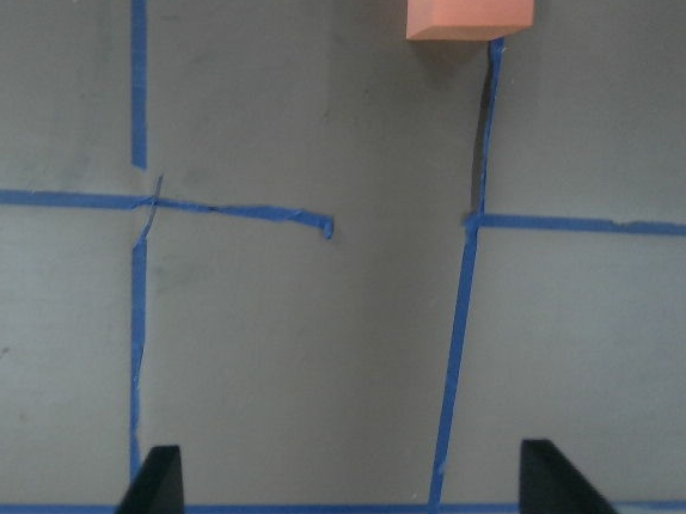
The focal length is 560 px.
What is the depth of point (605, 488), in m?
0.469
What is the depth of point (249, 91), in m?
0.368
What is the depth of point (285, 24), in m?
0.361
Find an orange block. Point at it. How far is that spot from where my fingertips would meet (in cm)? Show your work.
Where the fingertips would meet: at (347, 455), depth ≈ 16.0 cm
Orange block: at (455, 2), depth ≈ 31.2 cm
Forward = object depth − fingertip depth = 31.2 − 16.0 = 15.2 cm
Right of the fingertips ≈ 7.3 cm
Down from the fingertips ≈ -20.0 cm
Total distance = √(forward² + right² + down²) = √(15.2² + 7.3² + (-20.0)²) = 26.2 cm
